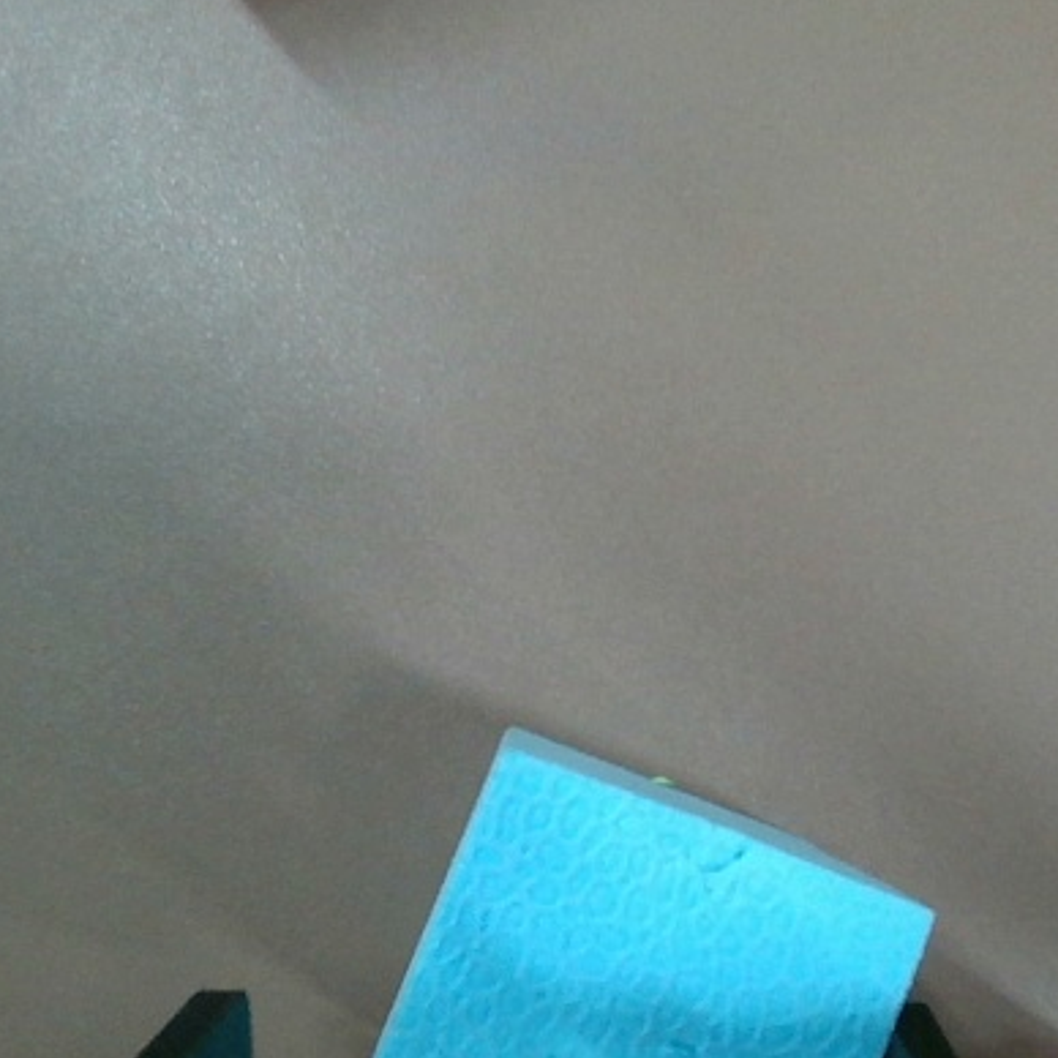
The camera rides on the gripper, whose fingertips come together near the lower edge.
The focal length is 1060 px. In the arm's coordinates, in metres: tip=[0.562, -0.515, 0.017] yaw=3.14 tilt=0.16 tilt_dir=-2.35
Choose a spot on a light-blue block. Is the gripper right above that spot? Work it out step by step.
Light-blue block: at (636, 1037)
Going straight down, the gripper lands at: (563, 1054)
Error right in the image ≈ 0.007 m
Error up in the image ≈ 0.015 m
Image right, in the arm's axes = (cos(yaw), sin(yaw)) = (cos(3.14), sin(3.14)) = (-1.000, 0.002)
Image up, in the arm's axes = (-sin(yaw), cos(yaw)) = (-0.002, -1.000)
Move = error right × image right + error up × image up = 0.007 × (-1.000, 0.002) + 0.015 × (-0.002, -1.000) = (-0.007, -0.015) m
New position = tip + move = (0.562, -0.515) + (-0.007, -0.015) = (0.555, -0.530) m
Length of the move = √((-0.007)² + (-0.015)²) = 0.017 m
Lined up (within 0.02 m)? 0.017 < 0.02, so yes
